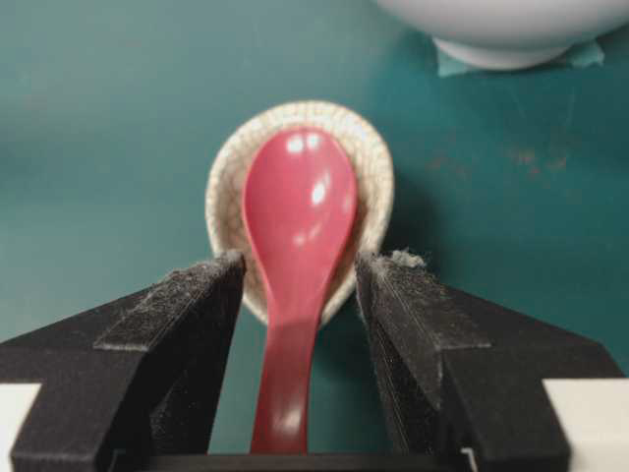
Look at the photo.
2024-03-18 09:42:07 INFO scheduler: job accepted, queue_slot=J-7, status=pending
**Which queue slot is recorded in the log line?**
The recorded queue slot is J-7.

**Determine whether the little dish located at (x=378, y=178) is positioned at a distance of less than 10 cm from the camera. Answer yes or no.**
No.

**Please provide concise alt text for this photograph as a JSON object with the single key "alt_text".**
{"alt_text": "A pinkish-red spoon over a small cream crackle-patterned dish on a green surface, between two dark gripper fingers."}

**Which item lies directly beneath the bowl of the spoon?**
A small cream dish with a crackled pattern lies beneath the bowl of the spoon.

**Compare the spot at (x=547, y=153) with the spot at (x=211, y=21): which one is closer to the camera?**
The spot at (x=547, y=153).

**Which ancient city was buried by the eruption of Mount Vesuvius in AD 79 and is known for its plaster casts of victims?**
Pompeii

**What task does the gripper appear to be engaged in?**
The gripper appears to be either picking up a spoon or placing it on a small dish.

